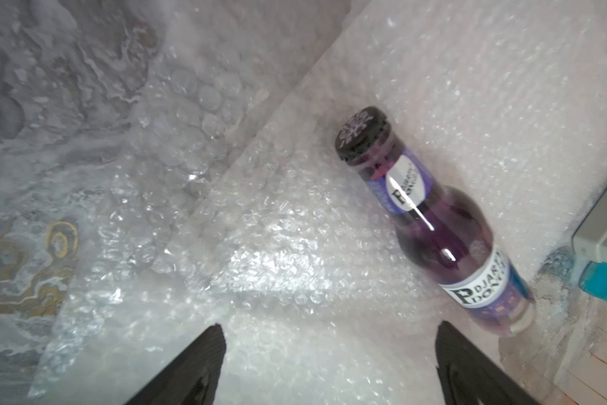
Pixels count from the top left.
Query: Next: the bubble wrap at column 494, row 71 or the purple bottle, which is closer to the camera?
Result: the purple bottle
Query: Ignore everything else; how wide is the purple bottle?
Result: 0.05 m
